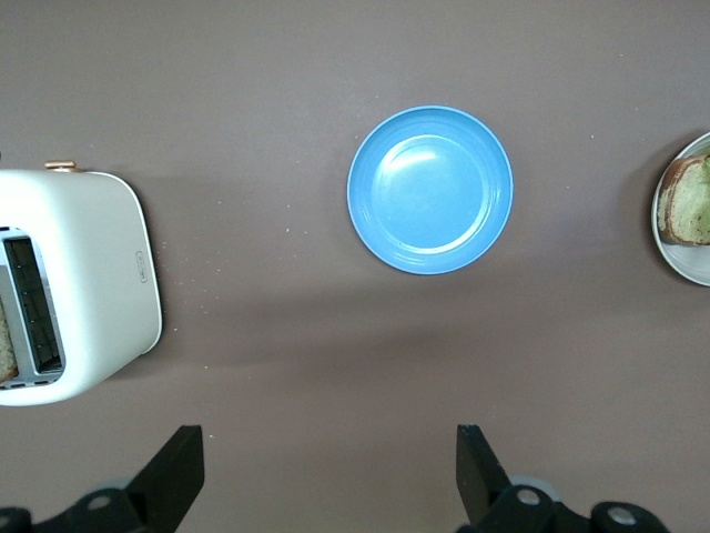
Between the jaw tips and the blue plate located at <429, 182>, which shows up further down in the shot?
the jaw tips
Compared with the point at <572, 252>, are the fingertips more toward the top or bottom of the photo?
bottom
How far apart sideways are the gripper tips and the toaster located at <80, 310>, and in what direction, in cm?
24.7 to the left
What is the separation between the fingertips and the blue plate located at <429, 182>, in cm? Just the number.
41.1
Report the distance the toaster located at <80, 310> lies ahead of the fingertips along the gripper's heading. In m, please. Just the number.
0.231
